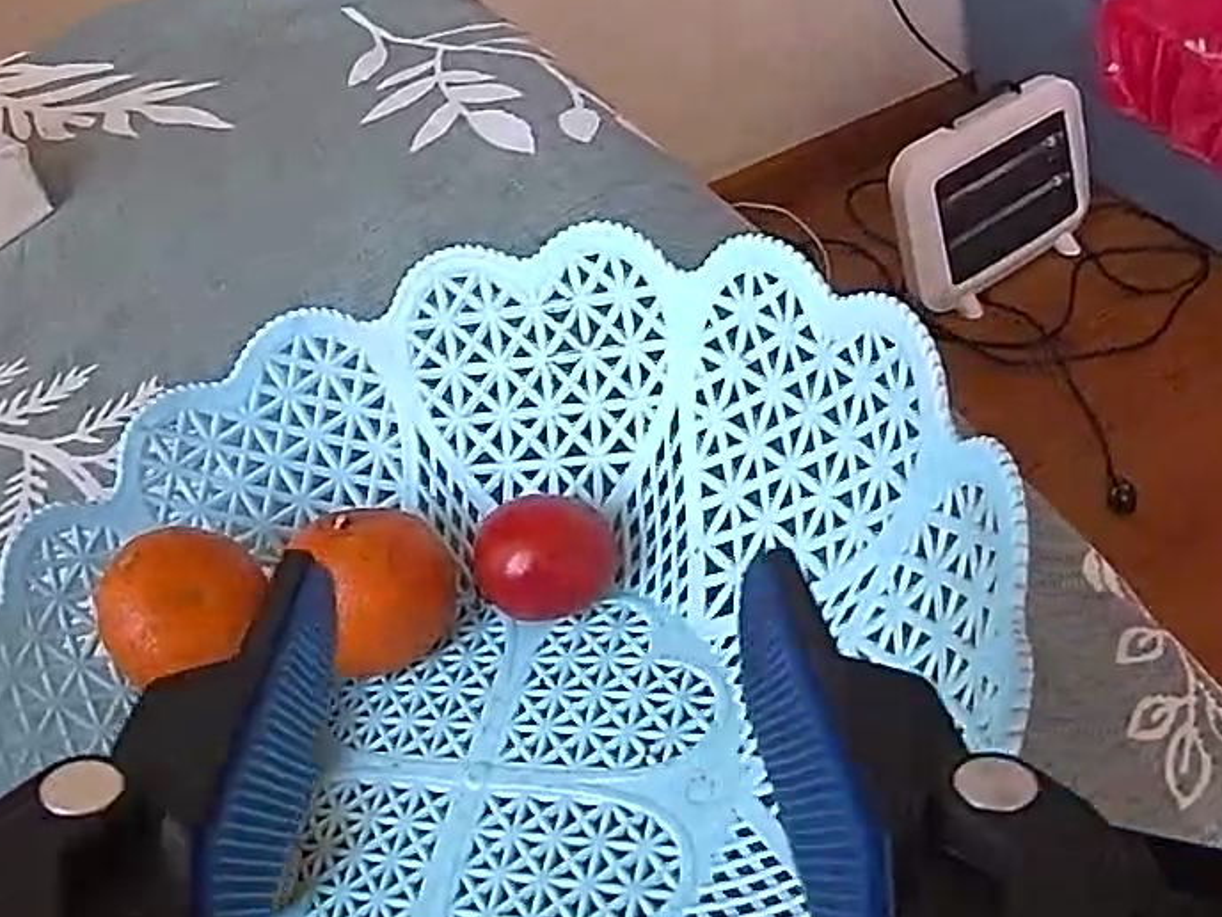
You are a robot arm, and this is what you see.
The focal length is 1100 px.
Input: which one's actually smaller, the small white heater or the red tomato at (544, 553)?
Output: the red tomato
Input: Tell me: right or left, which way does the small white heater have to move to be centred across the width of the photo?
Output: left
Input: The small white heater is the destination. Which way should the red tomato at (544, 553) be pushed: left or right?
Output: right
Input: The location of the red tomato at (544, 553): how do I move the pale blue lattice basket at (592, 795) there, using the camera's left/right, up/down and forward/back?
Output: left: 0.9 centimeters, up: 4.1 centimeters, forward: 3.1 centimeters
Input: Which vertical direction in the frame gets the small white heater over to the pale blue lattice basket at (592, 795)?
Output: down
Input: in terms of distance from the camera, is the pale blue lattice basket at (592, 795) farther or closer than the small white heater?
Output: closer
